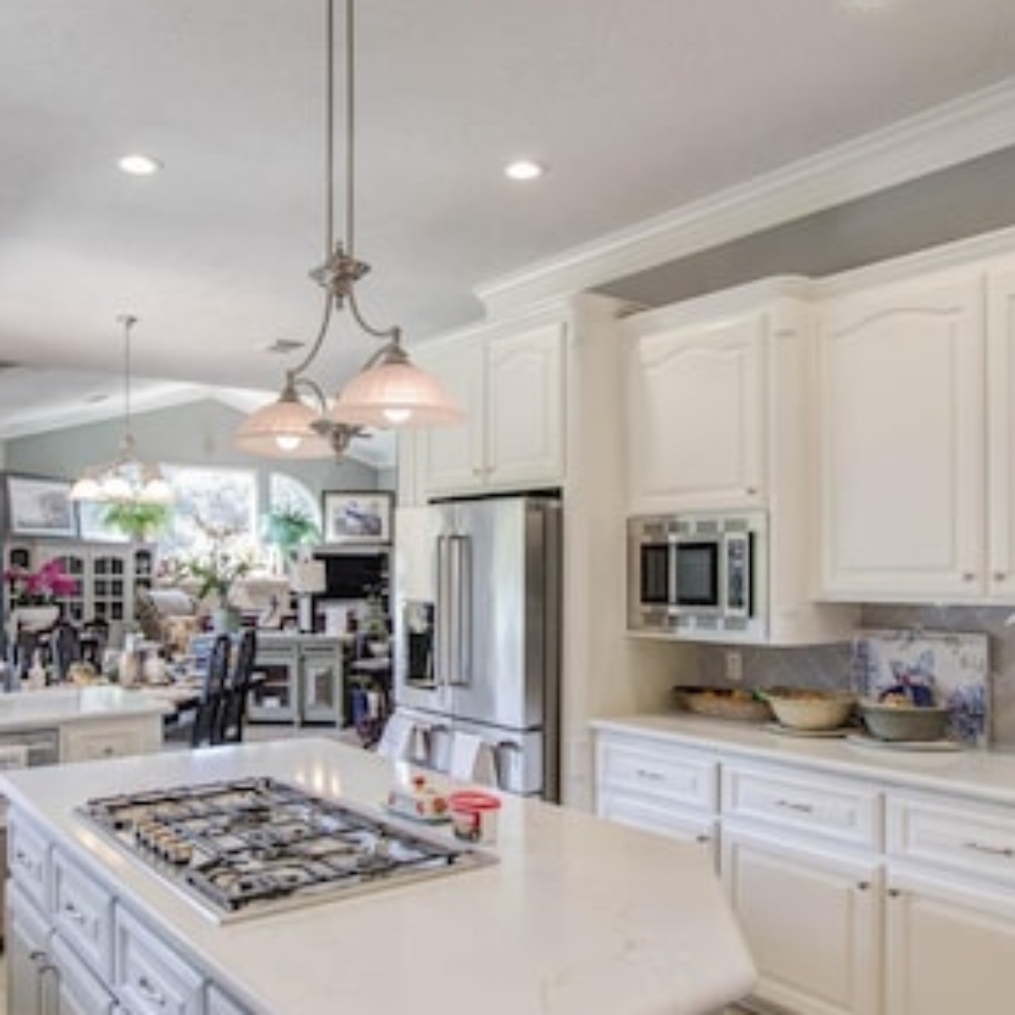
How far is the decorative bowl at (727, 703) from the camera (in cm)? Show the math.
Edge pixels: (674, 699), (768, 708)
Physical span ≈ 34.4 cm
Span in the image = √((768 − 674)² + (708 − 699)²) = 94 px
Focal length ≈ 940 px
Distance = focal length × physical span / span in the image = 940 × 34.4 / 94 = 344.0 cm
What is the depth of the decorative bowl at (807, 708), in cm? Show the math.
Edge pixels: (761, 698), (854, 704)
Physical span ≈ 30.1 cm
Span in the image = √((854 − 761)² + (704 − 698)²) = 93 px
Distance = focal length × physical span / span in the image = 940 × 30.1 / 93 = 304.2 cm
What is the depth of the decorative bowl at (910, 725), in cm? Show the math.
Edge pixels: (861, 720), (951, 726)
Physical span ≈ 26.9 cm
Span in the image = √((951 − 861)² + (726 − 720)²) = 90 px
Distance = focal length × physical span / span in the image = 940 × 26.9 / 90 = 281.0 cm
